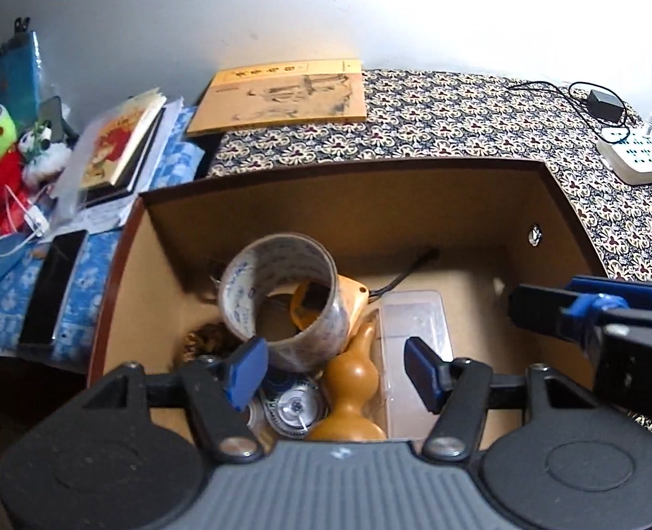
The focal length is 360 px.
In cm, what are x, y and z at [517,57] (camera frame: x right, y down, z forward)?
(33.5, -36.8, 48.0)

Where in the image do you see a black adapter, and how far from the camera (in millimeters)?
[607,105], 414 millimeters

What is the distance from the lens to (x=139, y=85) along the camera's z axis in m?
0.540

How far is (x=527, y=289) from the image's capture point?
4.93 inches

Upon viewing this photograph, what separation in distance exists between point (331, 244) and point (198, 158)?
0.288 metres

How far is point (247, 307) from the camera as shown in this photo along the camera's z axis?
0.266 m

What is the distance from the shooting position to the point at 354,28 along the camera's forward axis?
1.570 ft

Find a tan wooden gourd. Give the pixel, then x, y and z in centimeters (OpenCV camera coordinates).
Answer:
(352, 398), at (1.7, 8.9, 22.5)

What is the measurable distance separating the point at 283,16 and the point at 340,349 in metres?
0.510

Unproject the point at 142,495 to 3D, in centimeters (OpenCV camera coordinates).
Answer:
(-3.2, 3.9, 4.4)

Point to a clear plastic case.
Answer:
[416,327]

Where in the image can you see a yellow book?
(281, 98)

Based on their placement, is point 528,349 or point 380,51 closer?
point 528,349

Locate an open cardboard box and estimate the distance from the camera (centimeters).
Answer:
(566,222), 21.3 centimeters

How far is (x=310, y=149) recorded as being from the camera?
41.7 centimetres

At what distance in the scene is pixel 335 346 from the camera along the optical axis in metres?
0.241

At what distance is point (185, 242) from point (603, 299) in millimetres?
284

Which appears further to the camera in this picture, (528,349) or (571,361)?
(528,349)

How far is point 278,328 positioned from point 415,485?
24.0cm

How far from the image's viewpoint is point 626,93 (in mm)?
472

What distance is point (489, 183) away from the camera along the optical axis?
0.251m

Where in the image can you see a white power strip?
[637, 155]

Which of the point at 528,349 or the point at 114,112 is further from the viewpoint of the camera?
the point at 114,112
